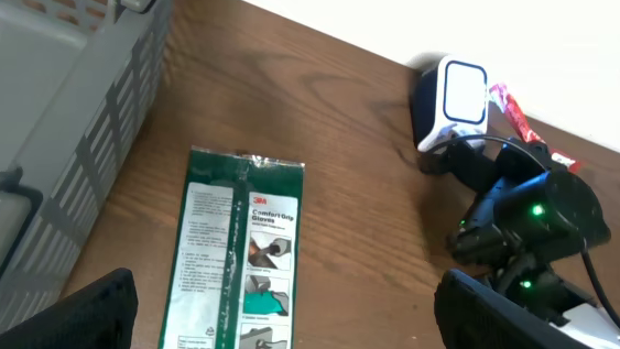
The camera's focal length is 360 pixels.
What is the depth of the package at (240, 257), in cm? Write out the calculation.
Real span: about 13.8 cm
Endpoints: (174, 253), (296, 262)
Span in the image = sqrt((296 - 174)^2 + (262 - 253)^2) = 122 px
Depth = focal length * real span / span in the image = 360 * 13.8 / 122 = 40.7 cm
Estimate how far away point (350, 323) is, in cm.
41.4
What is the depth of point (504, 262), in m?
0.34
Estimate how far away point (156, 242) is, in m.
0.39
